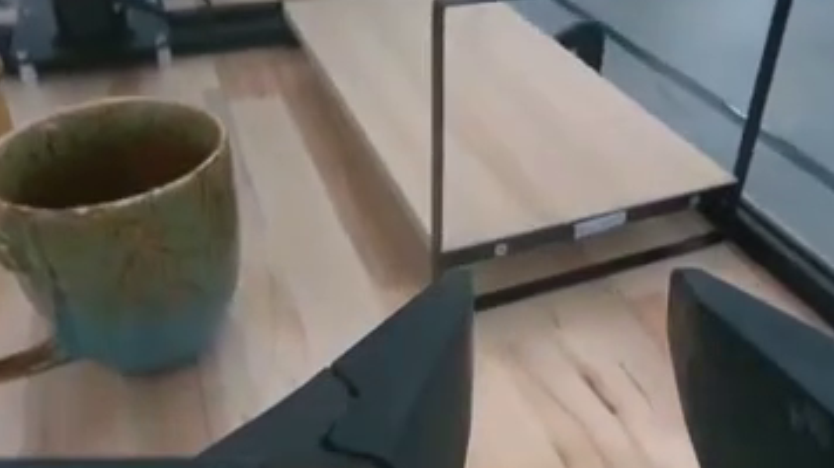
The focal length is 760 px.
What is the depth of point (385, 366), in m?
0.074
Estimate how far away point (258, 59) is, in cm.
70.3
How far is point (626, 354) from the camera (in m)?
0.405
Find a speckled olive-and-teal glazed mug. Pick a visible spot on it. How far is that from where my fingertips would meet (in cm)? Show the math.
Where the fingertips would meet: pixel (572, 295), depth ≈ 10.9 cm
Speckled olive-and-teal glazed mug: pixel (104, 183), depth ≈ 38.0 cm
Ahead = object depth - fingertip depth = 38.0 - 10.9 = 27.1 cm
Right of the fingertips ≈ -20.9 cm
Down from the fingertips ≈ -0.9 cm
Total distance = √(ahead² + right² + down²) = √(27.1² + (-20.9)² + (-0.9)²) = 34.2 cm
